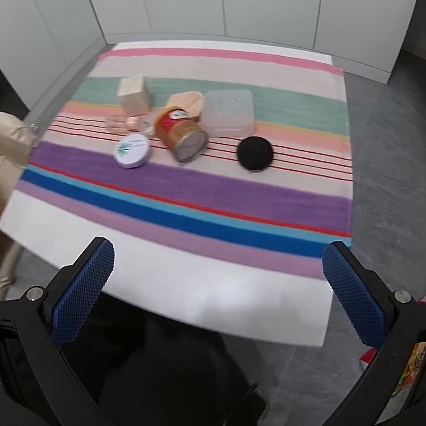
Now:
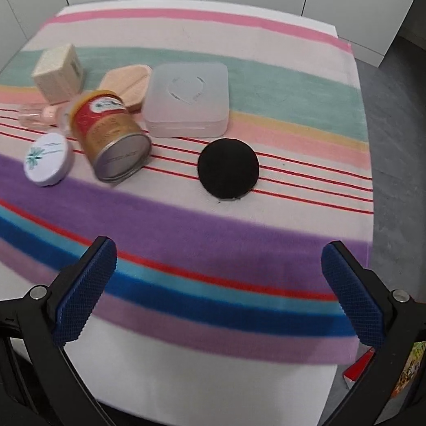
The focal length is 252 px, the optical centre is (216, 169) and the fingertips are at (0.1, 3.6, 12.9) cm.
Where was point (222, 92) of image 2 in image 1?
[250, 109]
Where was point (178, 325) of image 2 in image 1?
[225, 247]
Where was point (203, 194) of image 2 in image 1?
[240, 168]
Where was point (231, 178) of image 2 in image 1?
[257, 160]
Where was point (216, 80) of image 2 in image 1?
[245, 101]
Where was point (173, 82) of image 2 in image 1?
[219, 103]
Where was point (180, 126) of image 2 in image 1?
[224, 129]
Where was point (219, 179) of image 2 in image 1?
[249, 160]
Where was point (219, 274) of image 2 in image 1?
[250, 214]
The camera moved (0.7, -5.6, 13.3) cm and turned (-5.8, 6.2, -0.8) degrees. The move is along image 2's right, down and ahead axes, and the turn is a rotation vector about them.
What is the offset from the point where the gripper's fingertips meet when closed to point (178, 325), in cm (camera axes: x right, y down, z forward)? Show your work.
Same point in image 1: (225, 247)
Lens distortion: too large to triangulate
Depth by eye ≈ 16.4 cm
Right of the camera ≈ -2.9 cm
Down from the camera ≈ 12.0 cm
Offset = (right, down, depth) - fingertips = (-2.9, 12.0, 16.4) - (0.1, 3.6, 12.9) = (-3.0, 8.4, 3.5) cm
Between the fingers? no
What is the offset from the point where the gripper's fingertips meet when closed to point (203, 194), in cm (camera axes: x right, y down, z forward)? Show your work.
Same point in image 1: (240, 168)
Lens distortion: small
Without the rotation = (240, 168) rotated by (5.8, -6.2, 0.8) degrees = (213, 143)
Shift in y = 143 - 194 = -51 px
Pixels from centre = 143 - 169 = -26 px
Depth = (focal length * move down - pixels from centre * move ahead) / shift = (252 * (-5.6) - (-26) * 13.3) / (-51) = (-1411.2 - (-345.8)) / (-51) = -1065.4 / (-51) = 20.9 cm
Right of the camera = (x - centre x) * depth / focal length = (203 - 216) * 20.9 / 252 = -1.1 cm
Down from the camera = (y - centre y) * depth / focal length = (194 - 169) * 20.9 / 252 = 2.1 cm
Offset = (right, down, depth) - fingertips = (-1.1, 2.1, 20.9) - (0.1, 3.6, 12.9) = (-1.2, -1.5, 8.0) cm
Between the fingers? no
